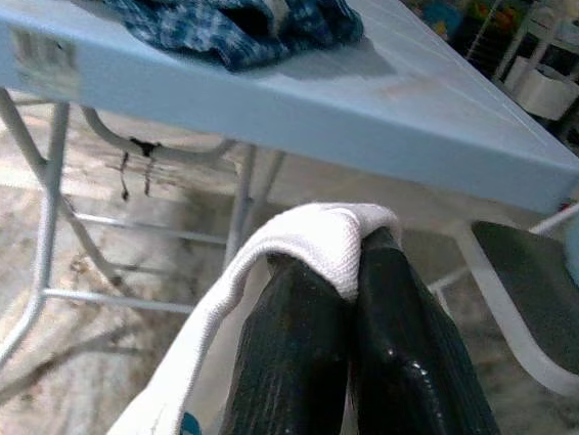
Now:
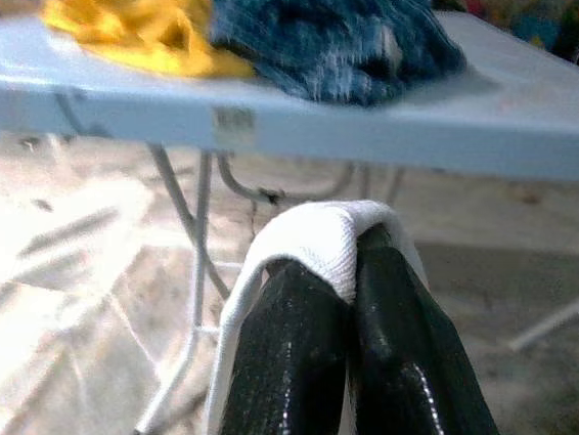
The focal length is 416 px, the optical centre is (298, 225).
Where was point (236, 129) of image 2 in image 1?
[51, 67]
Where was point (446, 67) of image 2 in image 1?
[339, 37]
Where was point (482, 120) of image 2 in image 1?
[364, 109]
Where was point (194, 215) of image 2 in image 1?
[47, 158]
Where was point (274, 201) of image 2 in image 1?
[149, 154]
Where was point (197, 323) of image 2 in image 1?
[45, 285]
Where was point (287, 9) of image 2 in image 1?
out of view
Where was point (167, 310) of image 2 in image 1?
[13, 263]
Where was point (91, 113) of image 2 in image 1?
out of view
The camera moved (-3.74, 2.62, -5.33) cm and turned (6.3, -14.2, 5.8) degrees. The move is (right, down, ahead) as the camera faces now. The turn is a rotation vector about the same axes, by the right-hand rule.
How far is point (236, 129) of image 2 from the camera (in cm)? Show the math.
In image 1: (51, 67)
Lens distortion: small
With the camera's turn undone = (51, 67) rotated by (-6.3, 14.2, -5.8) degrees = (170, 148)
Parallax in x = 170 - 236 = -66 px
Pixels from centre = 170 - 298 = -128 px
Depth = (focal length * move right - pixels from centre * move ahead) / parallax = (416 * (-3.74) - (-128) * (-5.33)) / (-66) = (-1555.84 - 682.24) / (-66) = -2238.08 / (-66) = 33.9 cm
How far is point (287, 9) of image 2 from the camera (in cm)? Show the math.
In image 1: out of view, so can't triangulate
Estimated depth ≈ 36.0 cm
